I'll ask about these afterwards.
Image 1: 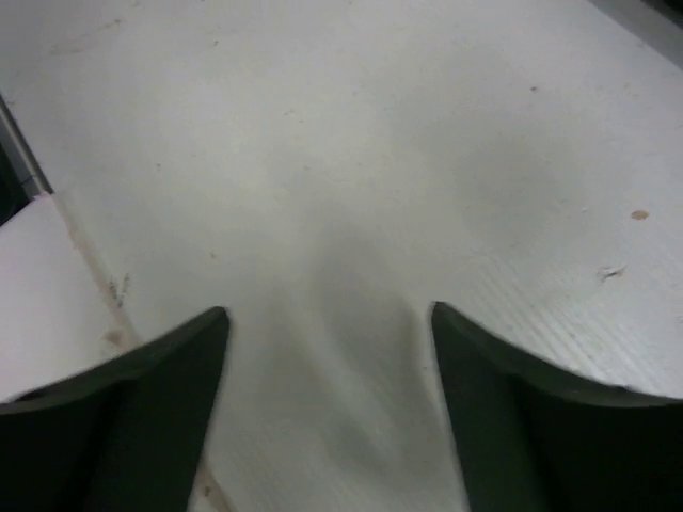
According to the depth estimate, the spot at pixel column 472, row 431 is 100 millimeters from the camera.
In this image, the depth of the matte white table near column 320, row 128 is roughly 202 millimeters.
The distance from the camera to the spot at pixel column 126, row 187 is 214 millimeters.
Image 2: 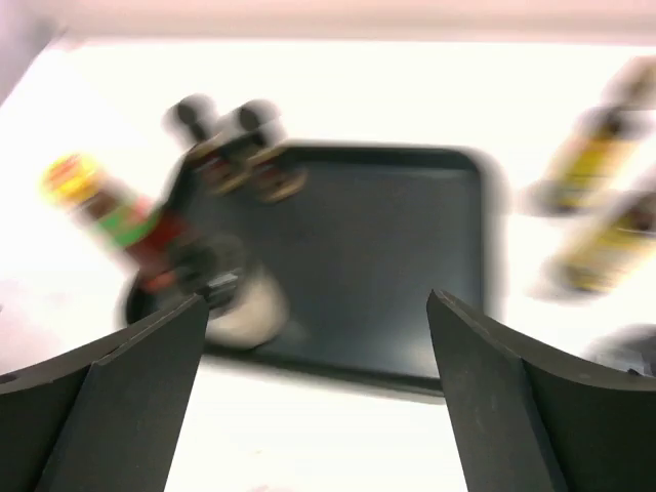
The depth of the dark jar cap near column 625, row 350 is 232 millimeters.
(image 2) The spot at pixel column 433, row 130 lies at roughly 446 millimeters from the camera.
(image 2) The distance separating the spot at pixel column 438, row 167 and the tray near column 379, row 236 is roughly 98 millimeters.
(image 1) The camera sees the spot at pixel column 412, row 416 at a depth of 167 millimeters.
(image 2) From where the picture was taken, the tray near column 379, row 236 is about 399 millimeters away.
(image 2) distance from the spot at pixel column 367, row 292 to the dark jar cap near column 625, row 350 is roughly 199 millimeters
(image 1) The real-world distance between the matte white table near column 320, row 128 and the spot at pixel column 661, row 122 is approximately 147 millimeters.
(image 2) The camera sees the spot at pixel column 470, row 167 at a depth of 408 millimeters.
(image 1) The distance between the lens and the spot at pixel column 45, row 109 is 235 millimeters.
